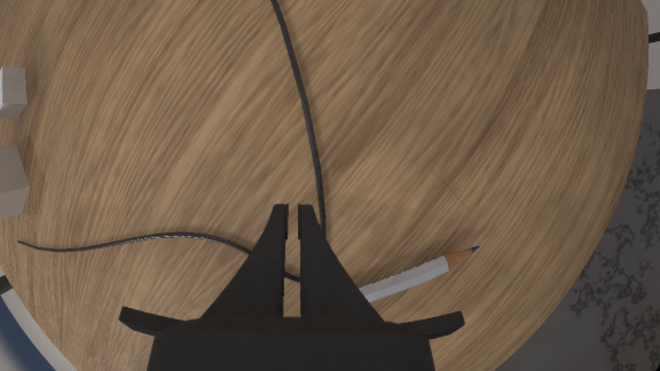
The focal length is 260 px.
Question: In a straight line, how far is the surface at (351, 187) from the fingertips? (in m)
Answer: 0.031 m

Question: Can you tell me the distance from the gripper's fingers to the block located at (18, 94)? (in m)
Answer: 0.286 m

Question: The pencil is on the left or the right of the end effector?
Answer: right

Question: What's the z-distance of the cube located at (14, 182) from the camera? (in m)
Answer: 0.140 m

Question: How far is the surface at (544, 18) beyond where the jaws currently end, along the gripper axis? (in m)
Answer: 0.056 m

